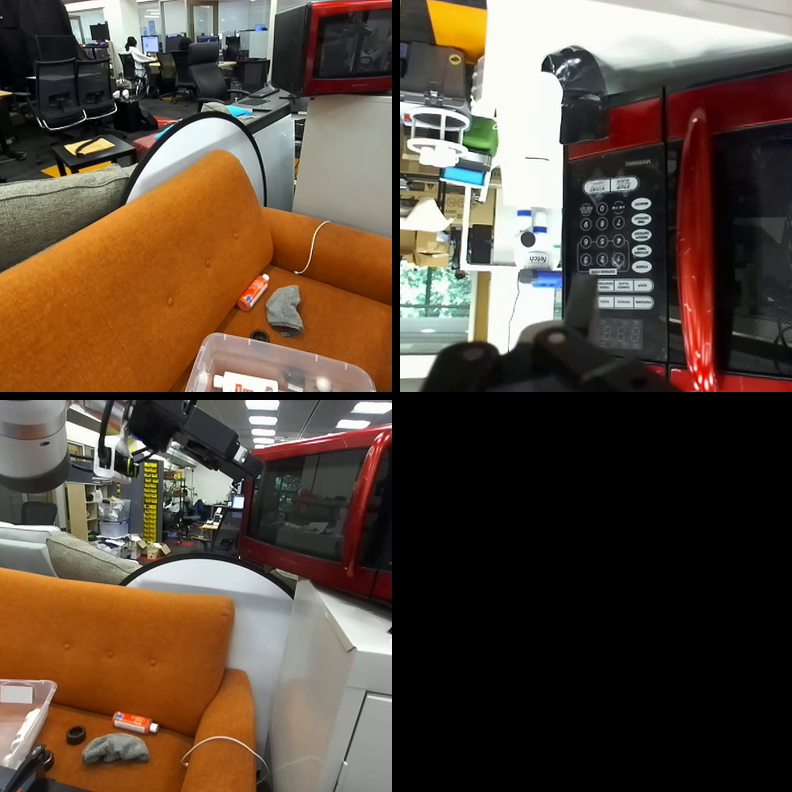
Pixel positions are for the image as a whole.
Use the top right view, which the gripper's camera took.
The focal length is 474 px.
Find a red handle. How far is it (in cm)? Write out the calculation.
Pixel: (696, 259)
Edge pixels: (677, 251), (713, 250)
Size in pixels = √((713 − 677)² + (251 − 250)²) = 36 px
Physical size ≈ 2.6 cm
Depth = focal length × physical size ÷ size in pixels = 474 × 2.6 ÷ 36 = 34.2 cm
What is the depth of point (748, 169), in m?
0.36
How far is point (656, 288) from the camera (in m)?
0.39
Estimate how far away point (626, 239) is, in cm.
39.8
